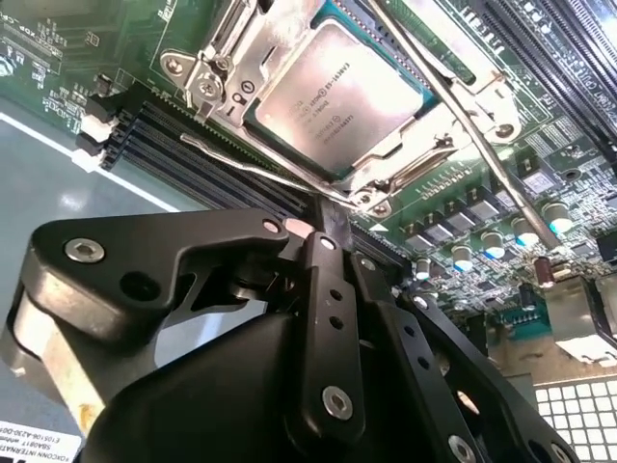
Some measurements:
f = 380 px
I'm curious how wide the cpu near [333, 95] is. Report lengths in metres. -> Around 0.037 metres.
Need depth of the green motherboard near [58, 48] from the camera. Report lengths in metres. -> Around 0.128 metres.
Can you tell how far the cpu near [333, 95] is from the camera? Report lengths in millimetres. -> Around 114 millimetres.
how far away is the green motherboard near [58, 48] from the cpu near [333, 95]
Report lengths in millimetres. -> Around 96 millimetres.
